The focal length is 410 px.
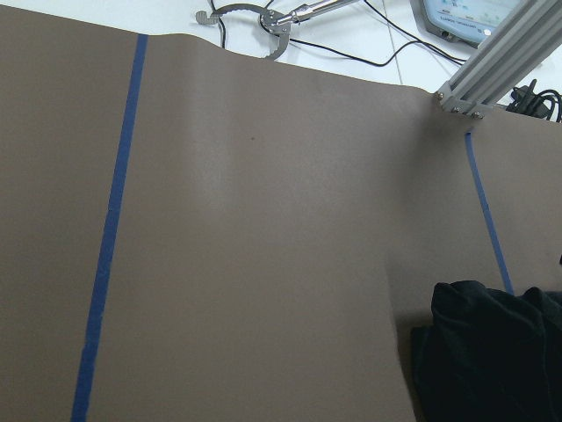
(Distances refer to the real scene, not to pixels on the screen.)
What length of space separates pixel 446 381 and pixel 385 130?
27.5cm

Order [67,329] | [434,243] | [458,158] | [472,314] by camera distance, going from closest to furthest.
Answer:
[67,329], [472,314], [434,243], [458,158]

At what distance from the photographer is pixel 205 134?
404 millimetres

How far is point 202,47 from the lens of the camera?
45.2cm

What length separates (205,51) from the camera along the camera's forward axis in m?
0.452

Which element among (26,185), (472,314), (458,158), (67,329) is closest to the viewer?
(67,329)

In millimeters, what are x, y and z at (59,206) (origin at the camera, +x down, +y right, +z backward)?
(-6, -181, -332)

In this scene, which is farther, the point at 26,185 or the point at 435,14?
the point at 435,14

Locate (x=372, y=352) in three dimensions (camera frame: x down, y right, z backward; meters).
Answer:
(0.121, 0.079, -0.355)

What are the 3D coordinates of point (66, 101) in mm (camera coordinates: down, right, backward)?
(-103, -198, -375)

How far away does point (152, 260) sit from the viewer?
1.097 ft

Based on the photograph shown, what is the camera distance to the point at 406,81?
706mm

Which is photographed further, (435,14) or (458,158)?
(435,14)

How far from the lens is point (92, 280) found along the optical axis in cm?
31.4

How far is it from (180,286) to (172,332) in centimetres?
3.7

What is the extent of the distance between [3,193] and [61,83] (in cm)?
12.3

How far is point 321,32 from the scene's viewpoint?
697mm

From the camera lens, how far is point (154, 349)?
0.306 m

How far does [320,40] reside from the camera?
688 mm

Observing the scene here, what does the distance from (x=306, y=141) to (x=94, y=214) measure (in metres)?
0.222

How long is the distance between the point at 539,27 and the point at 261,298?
39.0 centimetres

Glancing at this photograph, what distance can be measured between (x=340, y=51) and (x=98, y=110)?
44.7cm

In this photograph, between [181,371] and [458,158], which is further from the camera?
[458,158]
